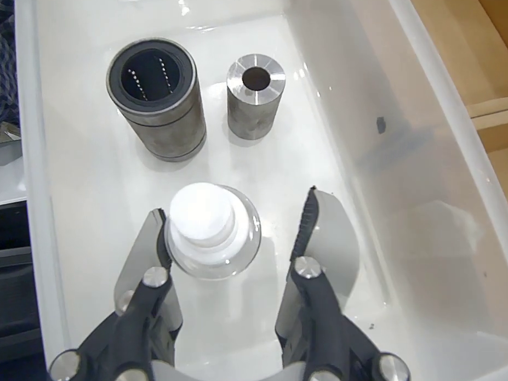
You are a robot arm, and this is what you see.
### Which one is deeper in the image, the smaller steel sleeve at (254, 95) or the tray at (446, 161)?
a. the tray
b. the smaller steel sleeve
b.

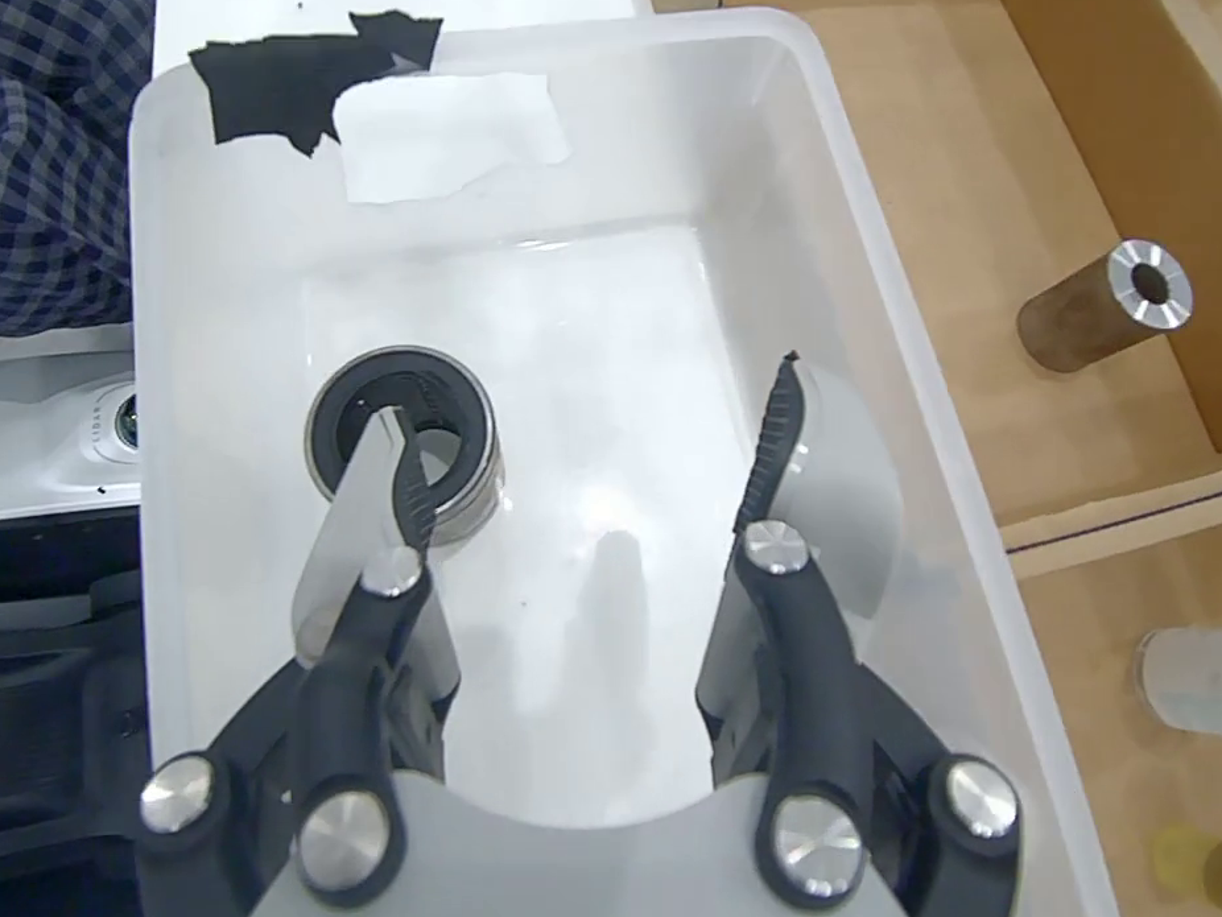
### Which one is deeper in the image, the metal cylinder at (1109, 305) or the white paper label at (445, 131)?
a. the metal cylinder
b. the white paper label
b.

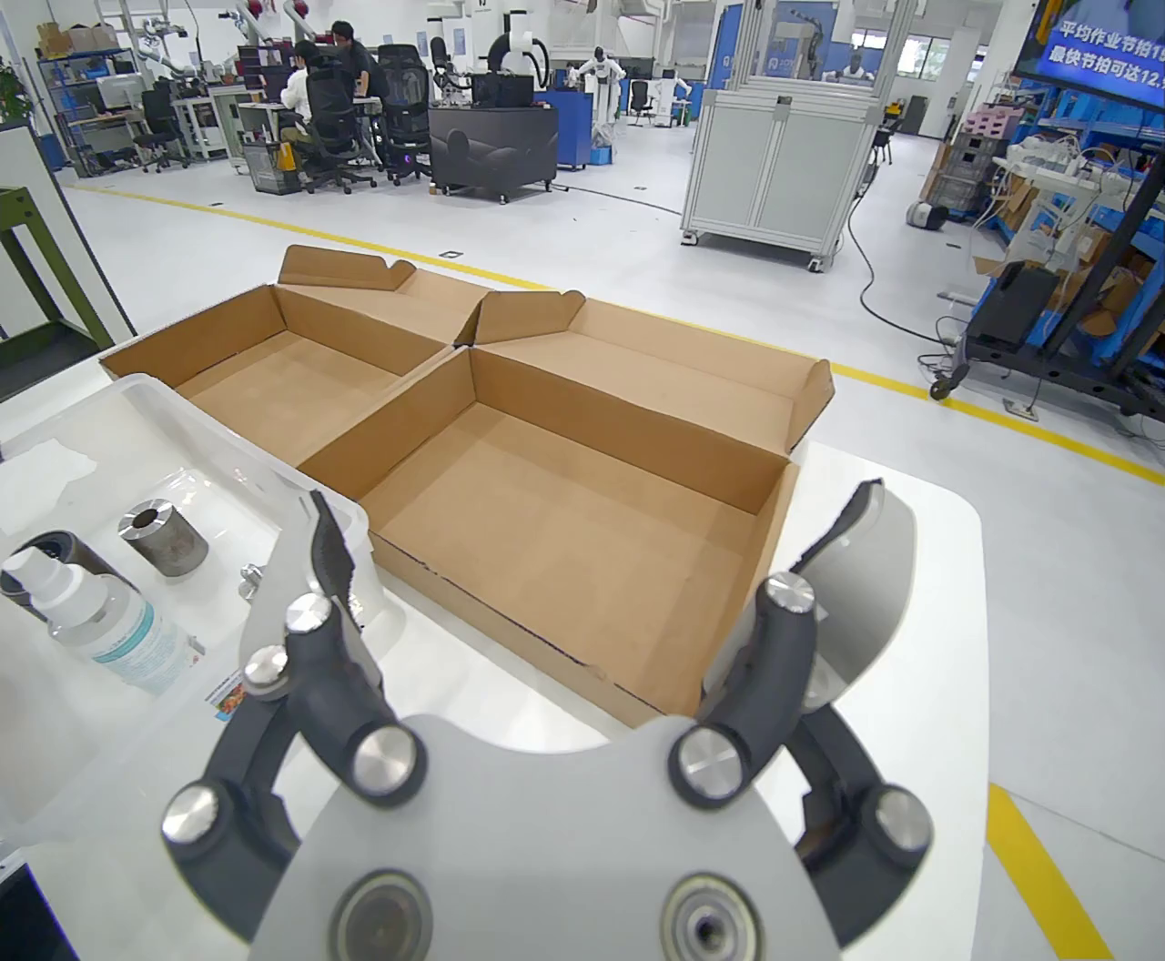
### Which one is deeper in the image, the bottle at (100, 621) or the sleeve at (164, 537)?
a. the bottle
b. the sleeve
b.

